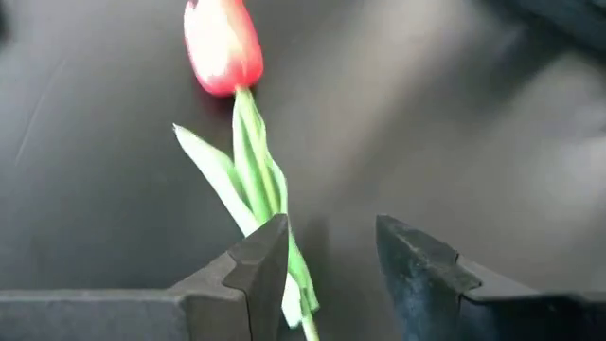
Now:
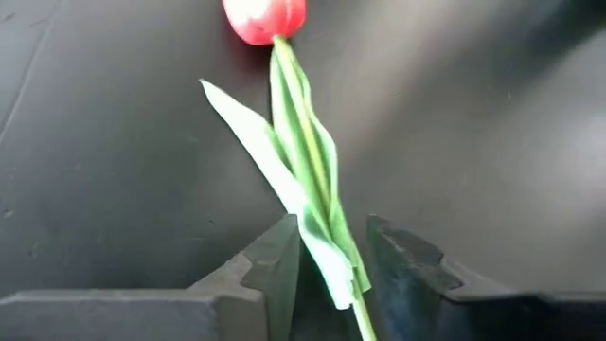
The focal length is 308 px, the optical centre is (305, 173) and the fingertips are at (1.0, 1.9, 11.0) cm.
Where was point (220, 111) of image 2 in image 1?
[189, 153]
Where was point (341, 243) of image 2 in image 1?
[291, 267]
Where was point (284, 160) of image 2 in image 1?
[242, 196]
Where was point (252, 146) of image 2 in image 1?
[216, 184]
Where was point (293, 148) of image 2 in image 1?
[250, 184]
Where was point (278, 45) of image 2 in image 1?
[239, 94]
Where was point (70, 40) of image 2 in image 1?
[65, 96]
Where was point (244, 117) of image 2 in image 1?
[211, 161]
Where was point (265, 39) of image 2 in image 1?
[227, 88]
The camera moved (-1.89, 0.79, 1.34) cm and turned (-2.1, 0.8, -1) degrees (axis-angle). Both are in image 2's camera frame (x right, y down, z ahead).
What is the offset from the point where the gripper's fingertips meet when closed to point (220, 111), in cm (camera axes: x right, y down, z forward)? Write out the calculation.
Match in image 1: (189, 153)
Lens distortion: small
Without the rotation = (189, 153) rotated by (2.1, -0.8, 1) degrees = (184, 139)
Parallax in x = 184 - 220 = -36 px
Pixels from centre = 184 - 305 = -121 px
Depth = (focal length * move right - pixels from centre * move ahead) / parallax = (308 * (-1.89) - (-121) * 1.34) / (-36) = (-582.12 - (-162.14)) / (-36) = -419.98 / (-36) = 11.7 cm
Right of the camera = (x - centre x) * depth / focal length = (220 - 305) * 11.7 / 308 = -3.2 cm
Down from the camera = (y - centre y) * depth / focal length = (111 - 173) * 11.7 / 308 = -2.4 cm
From the fingertips = (right, down, depth) - fingertips = (-3.2, -2.4, 11.7) - (1.0, 1.9, 11.0) = (-4.2, -4.3, 0.7) cm
If I closed now, would that point be between the fingertips? no
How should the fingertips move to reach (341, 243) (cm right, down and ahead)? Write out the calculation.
Match in image 1: (291, 267)
Lens distortion: small
Without the rotation = (291, 267) rotated by (2.1, -0.8, 1) degrees = (285, 255)
Parallax in x = 285 - 341 = -56 px
Pixels from centre = 285 - 305 = -20 px
Depth = (focal length * move right - pixels from centre * move ahead) / parallax = (308 * (-1.89) - (-20) * 1.34) / (-56) = (-582.12 - (-26.8)) / (-56) = -555.32 / (-56) = 9.9 cm
Right of the camera = (x - centre x) * depth / focal length = (341 - 305) * 9.9 / 308 = 1.2 cm
Down from the camera = (y - centre y) * depth / focal length = (243 - 173) * 9.9 / 308 = 2.2 cm
From the fingertips = (right, down, depth) - fingertips = (1.2, 2.2, 9.9) - (1.0, 1.9, 11.0) = (0.2, 0.3, -1.1) cm
If I closed now, would that point be between the fingertips? yes
